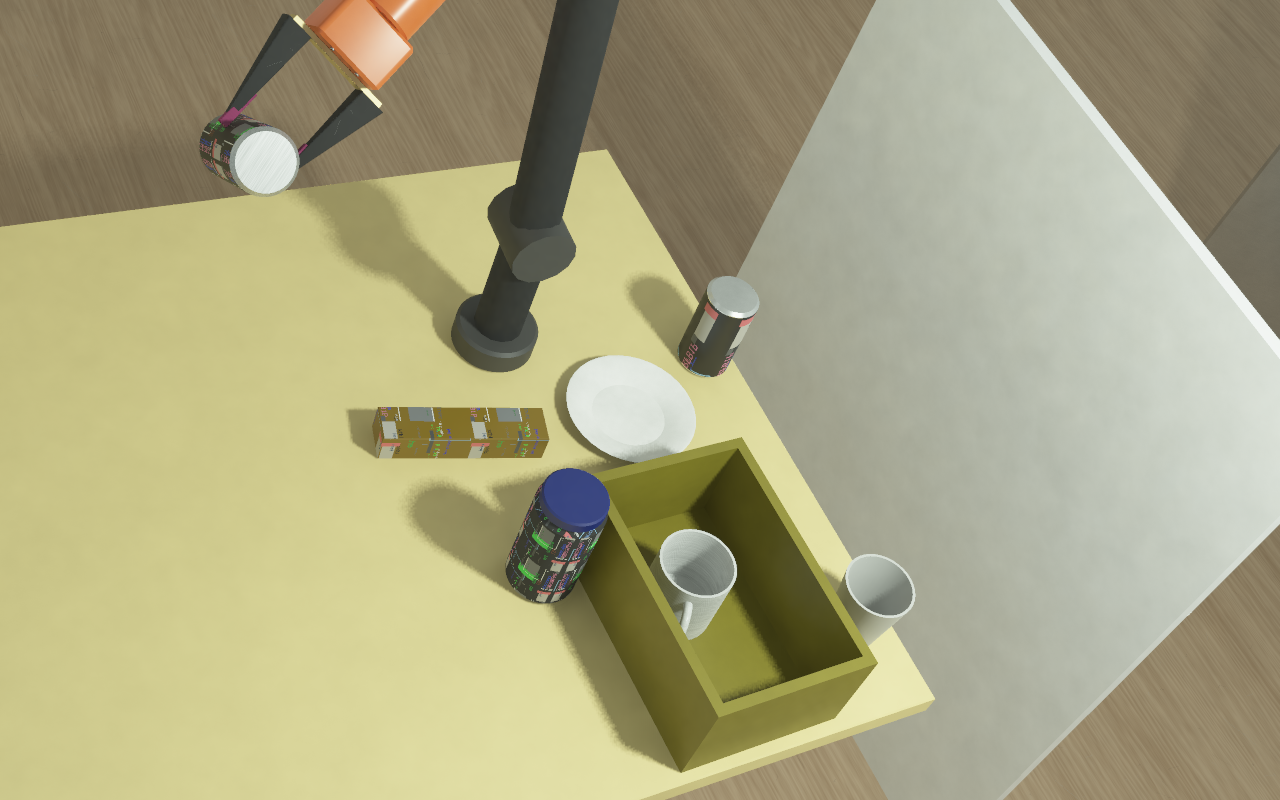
**Question:** What's the z-distance of the cup seen at (876, 594) from the camera?
**Answer:** 1.98 m

**Question:** Does the box seen at (459, 432) or the can seen at (250, 155) sit farther from the camera?
**Answer:** the box

**Question:** Which is the far one, pixel (131, 768) or pixel (547, 245)?
**Answer:** pixel (547, 245)

**Question:** What's the depth of pixel (859, 612) in this frame?
**Answer:** 1.90 m

**Question:** Which one is more in the foreground, pixel (118, 450) or pixel (602, 296)?
**Answer:** pixel (118, 450)

**Question:** Distance, the cup seen at (876, 594) to the can seen at (250, 155)?
**Answer:** 0.84 m

**Question:** So how far is the box seen at (459, 432) from pixel (547, 245)?
**Answer:** 0.23 m

